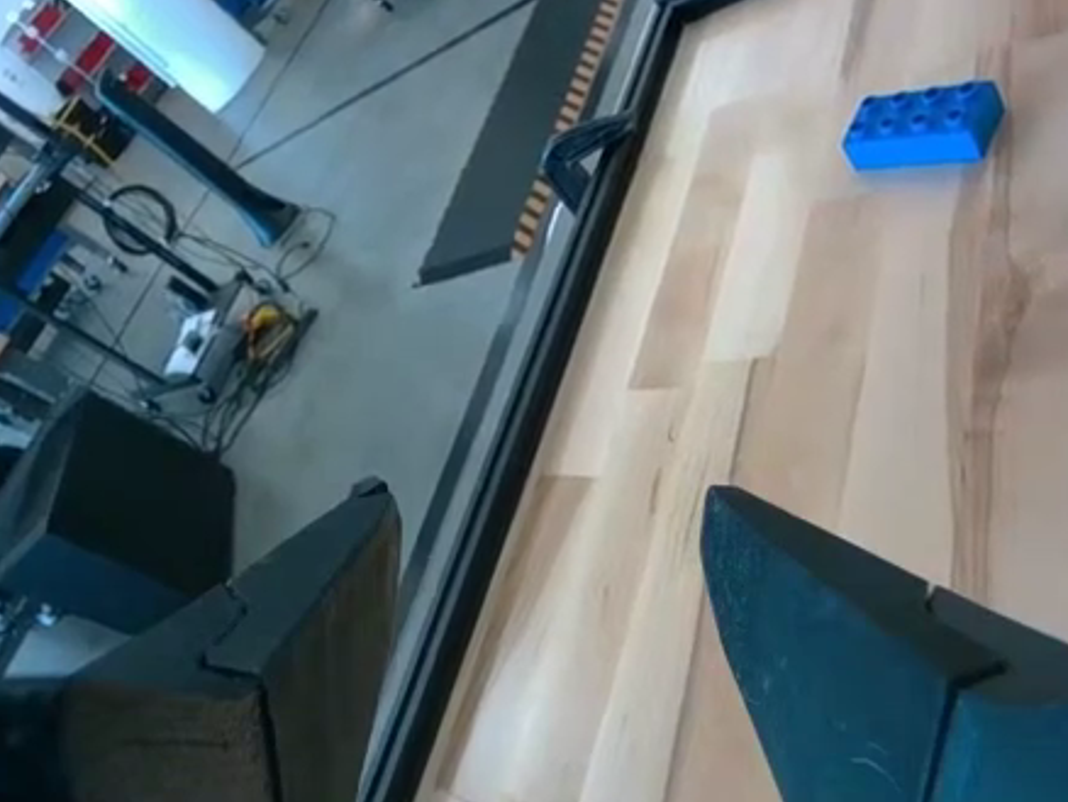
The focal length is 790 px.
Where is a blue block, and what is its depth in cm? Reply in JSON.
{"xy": [922, 127], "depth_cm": 37.4}
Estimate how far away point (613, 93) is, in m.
0.608
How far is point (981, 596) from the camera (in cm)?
27.3
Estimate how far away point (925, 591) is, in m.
0.074
